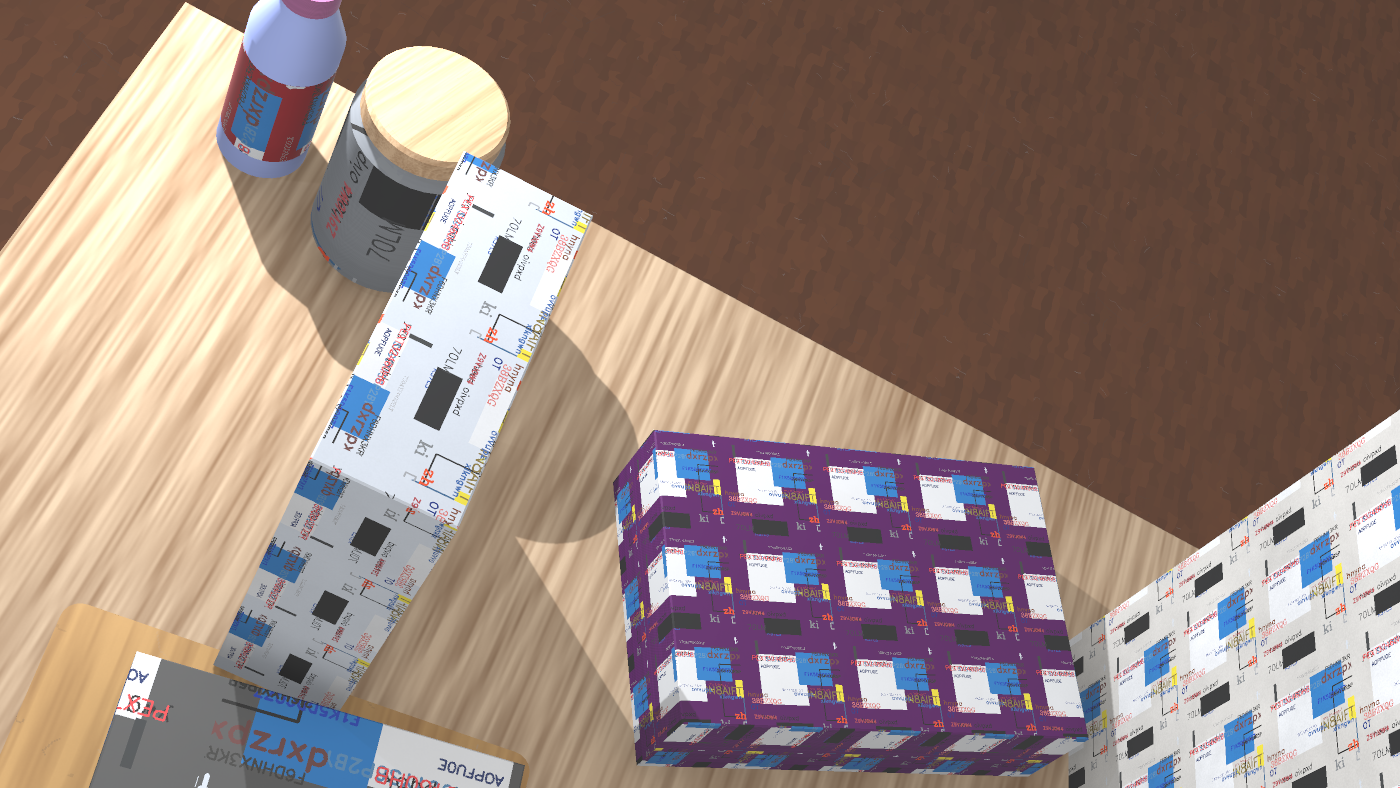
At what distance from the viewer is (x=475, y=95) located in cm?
92.5

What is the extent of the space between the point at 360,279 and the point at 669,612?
9.52 inches

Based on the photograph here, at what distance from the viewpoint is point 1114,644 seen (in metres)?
1.00

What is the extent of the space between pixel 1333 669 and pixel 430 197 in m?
0.47

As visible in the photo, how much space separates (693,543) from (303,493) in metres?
0.25

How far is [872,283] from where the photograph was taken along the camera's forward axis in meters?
2.15

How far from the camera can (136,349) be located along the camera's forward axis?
92.2cm

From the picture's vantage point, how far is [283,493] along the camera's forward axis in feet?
3.00

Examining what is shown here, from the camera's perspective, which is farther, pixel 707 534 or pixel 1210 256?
pixel 1210 256

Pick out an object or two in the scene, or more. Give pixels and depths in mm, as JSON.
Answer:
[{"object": "box", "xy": [406, 436], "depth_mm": 712}]

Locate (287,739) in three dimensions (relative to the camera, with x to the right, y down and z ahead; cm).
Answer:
(-17.7, 14.9, 81.7)

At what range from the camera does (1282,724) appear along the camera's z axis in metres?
0.84

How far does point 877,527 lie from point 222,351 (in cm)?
33.9

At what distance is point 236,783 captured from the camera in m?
0.80

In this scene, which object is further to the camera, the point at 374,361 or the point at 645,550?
the point at 645,550

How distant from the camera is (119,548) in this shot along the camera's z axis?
871mm

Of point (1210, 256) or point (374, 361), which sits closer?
point (374, 361)

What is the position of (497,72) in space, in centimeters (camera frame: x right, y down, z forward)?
(-22.3, -35.4, 208.8)
